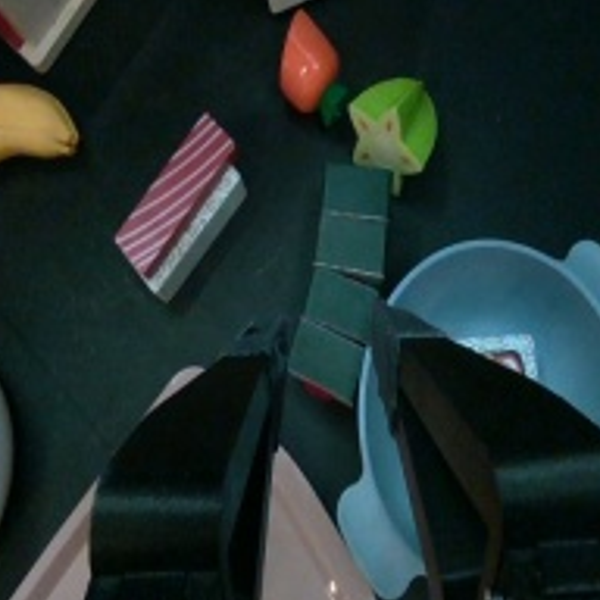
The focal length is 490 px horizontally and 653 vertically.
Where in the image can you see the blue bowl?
[579,373]

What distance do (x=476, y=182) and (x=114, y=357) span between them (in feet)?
0.778

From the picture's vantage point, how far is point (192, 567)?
0.071 m

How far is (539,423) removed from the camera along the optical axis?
80 mm

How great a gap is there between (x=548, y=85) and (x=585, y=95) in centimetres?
2.2

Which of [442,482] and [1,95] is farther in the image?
[1,95]

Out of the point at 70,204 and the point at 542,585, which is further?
the point at 70,204

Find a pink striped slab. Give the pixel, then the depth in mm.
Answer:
(182, 201), 281 mm

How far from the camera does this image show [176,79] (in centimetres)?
33.4

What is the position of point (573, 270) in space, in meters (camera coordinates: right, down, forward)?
(0.130, -0.011, 0.230)

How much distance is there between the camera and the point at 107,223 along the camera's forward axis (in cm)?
32.2

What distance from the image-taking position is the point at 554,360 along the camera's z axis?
24.9 centimetres

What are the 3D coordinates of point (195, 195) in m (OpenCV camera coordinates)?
(-0.060, -0.045, 0.280)

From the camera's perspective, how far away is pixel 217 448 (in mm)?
80

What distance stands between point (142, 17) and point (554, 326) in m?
0.308

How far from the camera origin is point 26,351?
31.5cm

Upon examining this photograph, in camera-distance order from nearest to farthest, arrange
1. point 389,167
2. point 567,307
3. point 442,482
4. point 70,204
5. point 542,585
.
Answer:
point 542,585 → point 442,482 → point 567,307 → point 389,167 → point 70,204

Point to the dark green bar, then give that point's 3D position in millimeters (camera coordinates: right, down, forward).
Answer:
[348,257], at (25, -17, 256)

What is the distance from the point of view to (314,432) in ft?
0.925

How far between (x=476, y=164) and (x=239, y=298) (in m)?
0.158
